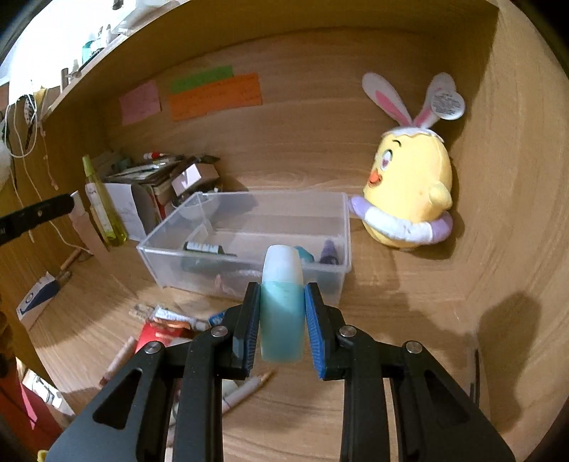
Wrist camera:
### What distance is the spot at pixel (333, 345) from the camera at (cm)?
7.1 cm

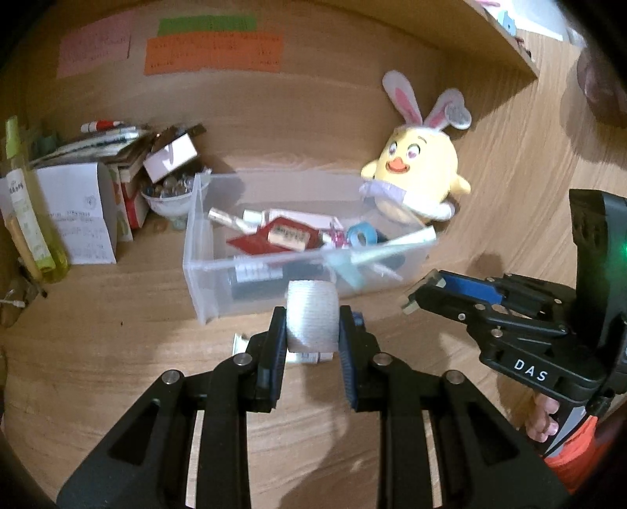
### What distance is the spot at pixel (469, 141) from the camera at (cm)?
33.4 cm

